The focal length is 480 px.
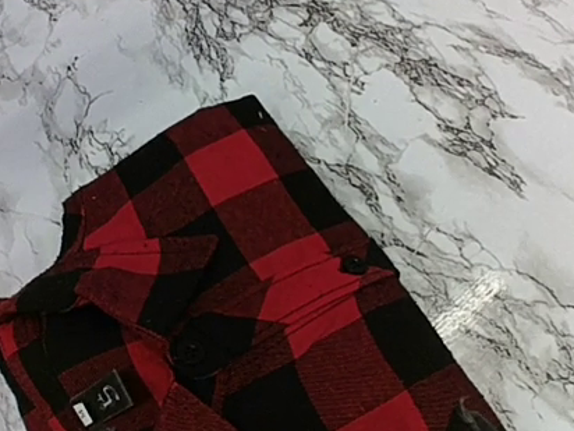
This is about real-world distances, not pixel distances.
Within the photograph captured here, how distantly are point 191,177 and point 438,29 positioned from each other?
20.8 cm

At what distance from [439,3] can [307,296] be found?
0.827 ft

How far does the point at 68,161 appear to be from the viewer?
0.31m

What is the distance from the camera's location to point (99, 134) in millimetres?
312

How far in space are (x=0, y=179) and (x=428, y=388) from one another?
1.022ft

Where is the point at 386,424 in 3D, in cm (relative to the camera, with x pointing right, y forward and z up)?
(4.3, 18.8, -8.8)

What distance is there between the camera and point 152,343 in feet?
0.66

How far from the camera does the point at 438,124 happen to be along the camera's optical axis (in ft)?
0.95

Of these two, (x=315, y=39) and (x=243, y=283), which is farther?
(x=315, y=39)

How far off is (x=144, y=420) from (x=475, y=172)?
0.23 m

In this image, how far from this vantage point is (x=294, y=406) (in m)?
0.19

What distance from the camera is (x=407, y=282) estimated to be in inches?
10.00

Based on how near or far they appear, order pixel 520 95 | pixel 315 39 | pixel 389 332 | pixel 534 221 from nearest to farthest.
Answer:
pixel 389 332
pixel 534 221
pixel 520 95
pixel 315 39

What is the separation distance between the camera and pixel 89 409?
0.19 meters

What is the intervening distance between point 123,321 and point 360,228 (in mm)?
125

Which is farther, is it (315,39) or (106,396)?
(315,39)

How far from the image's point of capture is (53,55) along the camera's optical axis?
1.149 feet

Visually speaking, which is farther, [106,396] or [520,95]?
[520,95]

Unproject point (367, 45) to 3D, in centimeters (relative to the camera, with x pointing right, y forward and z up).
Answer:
(5.6, 31.7, 11.8)

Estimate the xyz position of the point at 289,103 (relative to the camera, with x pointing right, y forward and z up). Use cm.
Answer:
(0.2, 30.5, 7.2)

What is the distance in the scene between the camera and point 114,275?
0.701 feet

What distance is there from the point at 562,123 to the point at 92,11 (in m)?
0.38

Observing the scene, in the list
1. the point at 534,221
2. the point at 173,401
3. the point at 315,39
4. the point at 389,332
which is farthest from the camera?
the point at 315,39
